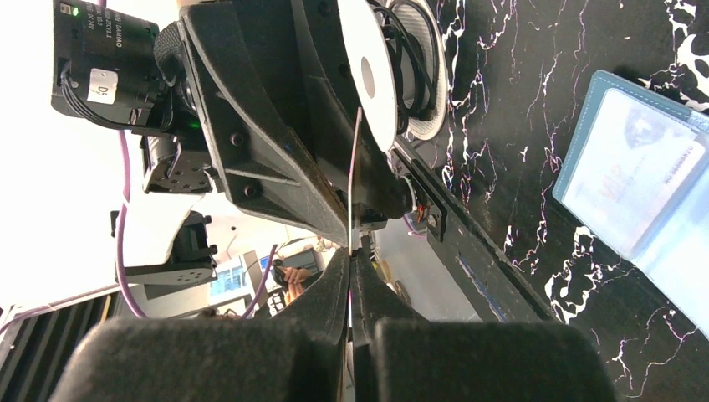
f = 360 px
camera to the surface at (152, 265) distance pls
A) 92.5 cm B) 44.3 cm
B

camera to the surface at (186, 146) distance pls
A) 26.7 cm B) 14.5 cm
A

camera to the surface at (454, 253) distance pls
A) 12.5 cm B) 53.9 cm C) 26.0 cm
B

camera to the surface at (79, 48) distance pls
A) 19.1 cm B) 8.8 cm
A

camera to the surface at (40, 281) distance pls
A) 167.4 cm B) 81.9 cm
B

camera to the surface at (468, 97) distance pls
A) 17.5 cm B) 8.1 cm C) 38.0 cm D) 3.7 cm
C

